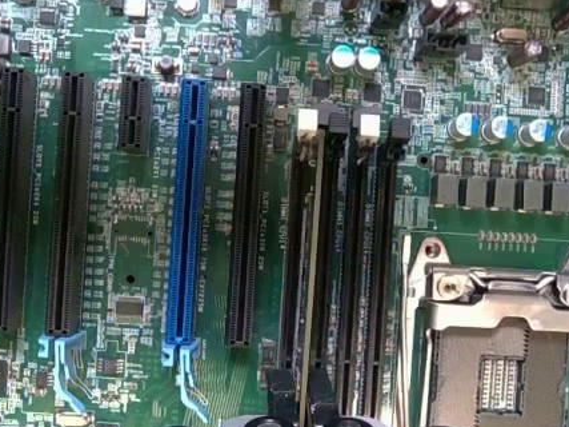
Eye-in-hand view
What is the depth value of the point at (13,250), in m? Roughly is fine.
0.17

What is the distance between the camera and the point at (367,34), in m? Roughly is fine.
0.19

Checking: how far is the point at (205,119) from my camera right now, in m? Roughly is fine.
0.18

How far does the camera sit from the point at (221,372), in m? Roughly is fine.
0.18

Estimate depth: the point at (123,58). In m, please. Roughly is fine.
0.19

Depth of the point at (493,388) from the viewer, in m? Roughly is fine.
0.19

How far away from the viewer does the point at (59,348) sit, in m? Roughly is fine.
0.17

